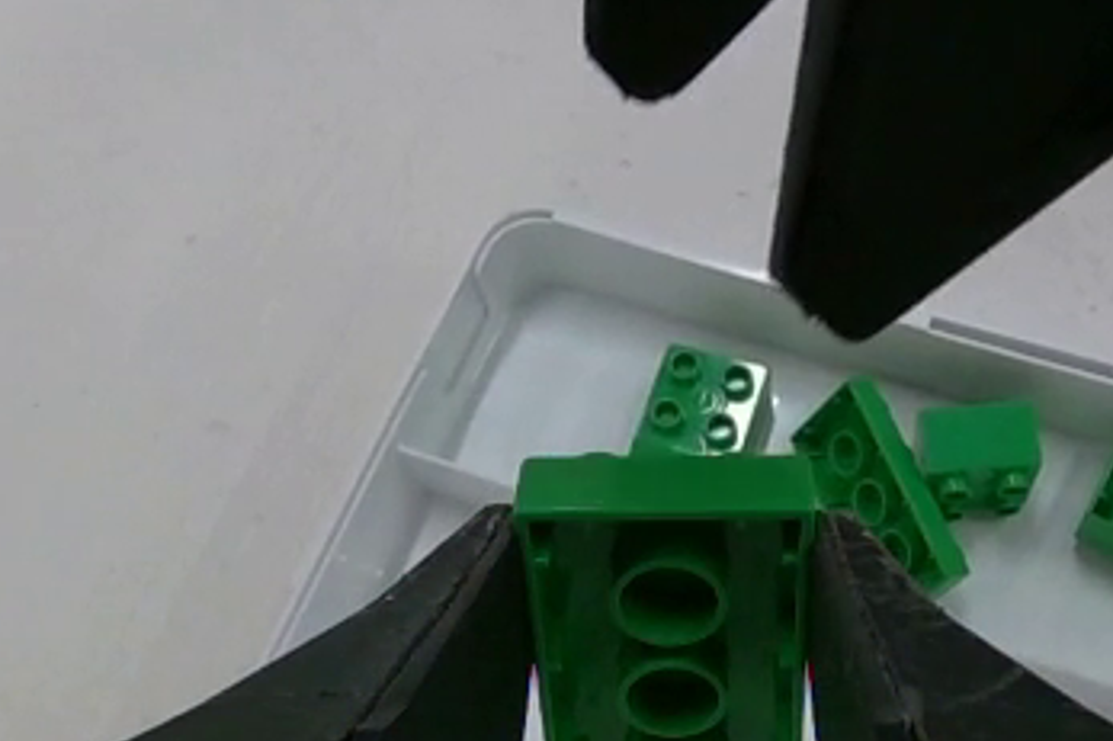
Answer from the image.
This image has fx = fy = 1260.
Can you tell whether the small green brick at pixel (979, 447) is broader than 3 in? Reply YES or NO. NO
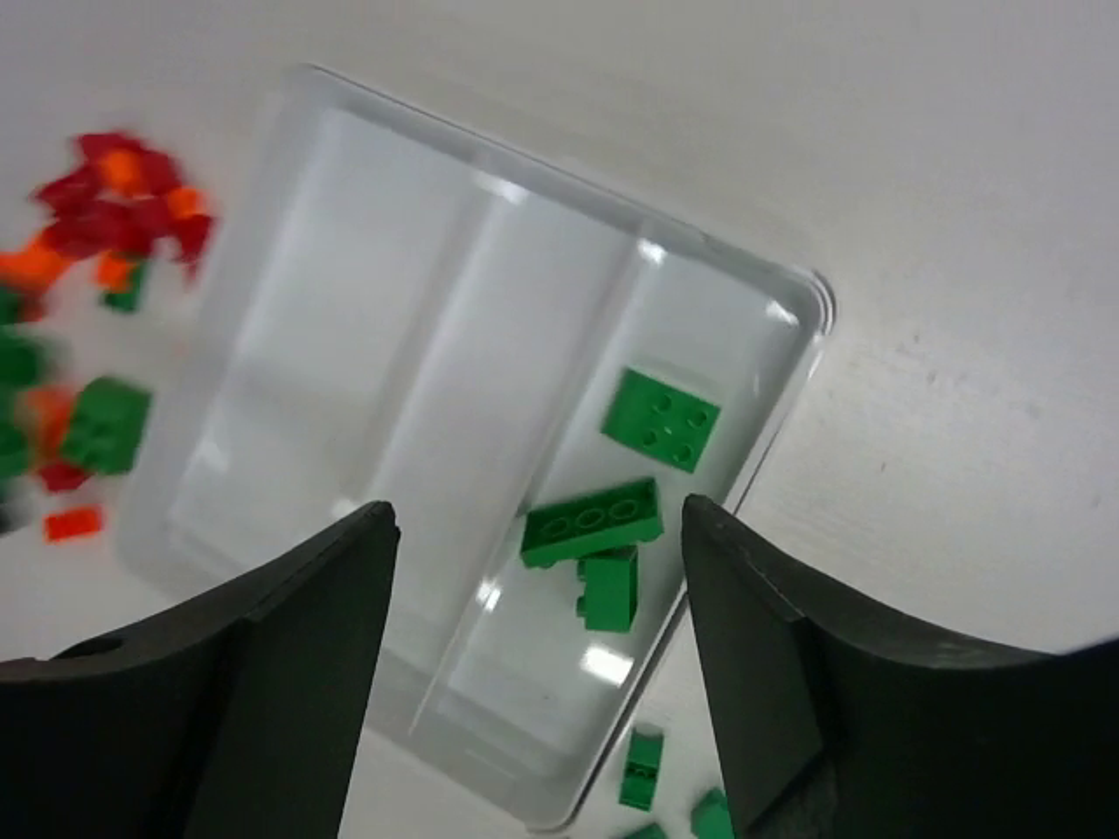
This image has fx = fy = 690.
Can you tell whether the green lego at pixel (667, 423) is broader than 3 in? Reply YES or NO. NO
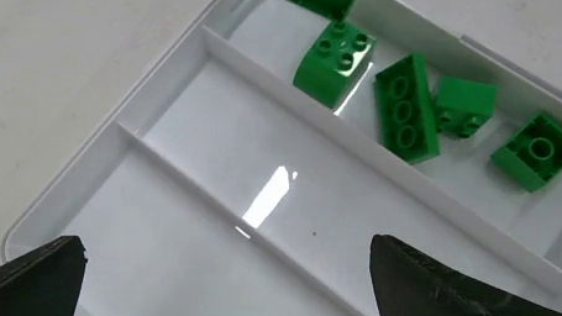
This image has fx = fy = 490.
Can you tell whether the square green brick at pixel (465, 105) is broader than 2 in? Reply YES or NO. NO
